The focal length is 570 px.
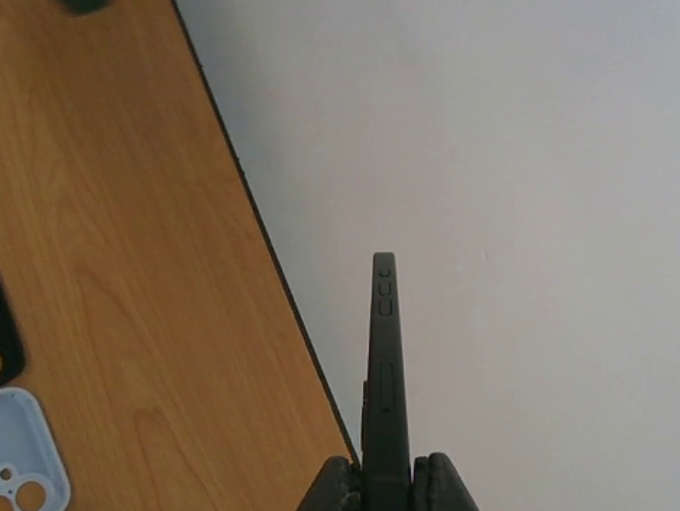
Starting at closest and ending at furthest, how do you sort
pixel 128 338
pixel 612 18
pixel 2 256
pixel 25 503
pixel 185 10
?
pixel 25 503, pixel 2 256, pixel 128 338, pixel 612 18, pixel 185 10

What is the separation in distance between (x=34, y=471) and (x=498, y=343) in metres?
0.358

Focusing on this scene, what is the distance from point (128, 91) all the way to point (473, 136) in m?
0.302

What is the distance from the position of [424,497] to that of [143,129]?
0.482 metres

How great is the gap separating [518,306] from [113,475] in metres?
0.334

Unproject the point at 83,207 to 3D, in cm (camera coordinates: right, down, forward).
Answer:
(-18.3, -3.4, 41.7)

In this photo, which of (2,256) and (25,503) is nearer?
(25,503)

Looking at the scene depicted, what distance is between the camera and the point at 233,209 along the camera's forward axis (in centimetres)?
55.7

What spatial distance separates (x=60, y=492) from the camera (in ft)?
1.028

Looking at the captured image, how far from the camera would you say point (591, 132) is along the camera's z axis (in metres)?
0.443

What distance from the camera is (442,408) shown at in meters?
0.522

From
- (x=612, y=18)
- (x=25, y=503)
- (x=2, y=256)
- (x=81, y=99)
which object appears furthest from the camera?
(x=81, y=99)

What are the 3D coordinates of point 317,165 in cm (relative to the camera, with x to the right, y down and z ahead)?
(-2.2, -8.9, 57.5)

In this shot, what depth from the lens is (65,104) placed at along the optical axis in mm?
444

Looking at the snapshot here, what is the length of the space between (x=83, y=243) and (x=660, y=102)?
1.427 ft

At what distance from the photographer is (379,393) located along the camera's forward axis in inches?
4.20

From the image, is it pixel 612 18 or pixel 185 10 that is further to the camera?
pixel 185 10

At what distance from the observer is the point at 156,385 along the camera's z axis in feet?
1.319

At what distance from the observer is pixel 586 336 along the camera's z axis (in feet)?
1.486

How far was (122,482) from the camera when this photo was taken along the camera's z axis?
0.351 m

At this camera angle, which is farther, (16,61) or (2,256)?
(16,61)

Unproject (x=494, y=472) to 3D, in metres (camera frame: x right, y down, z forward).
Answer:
(0.141, 0.198, 0.500)

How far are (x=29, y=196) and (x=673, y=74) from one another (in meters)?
0.466
